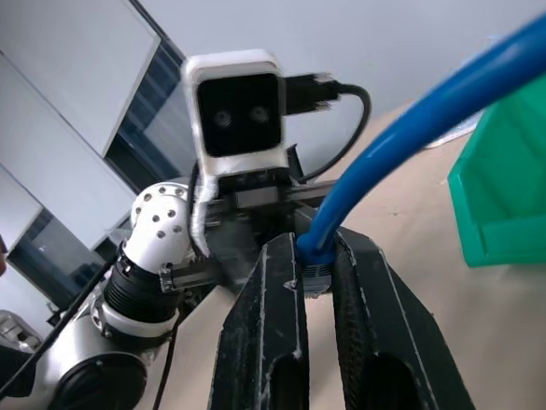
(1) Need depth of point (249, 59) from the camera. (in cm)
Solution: 16.7cm
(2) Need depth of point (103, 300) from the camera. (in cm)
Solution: 27.9cm
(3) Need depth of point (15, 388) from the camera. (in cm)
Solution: 26.0cm
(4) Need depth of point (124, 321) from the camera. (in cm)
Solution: 27.5cm
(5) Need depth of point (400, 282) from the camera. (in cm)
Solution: 7.0cm
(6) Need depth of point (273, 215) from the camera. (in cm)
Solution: 17.7cm
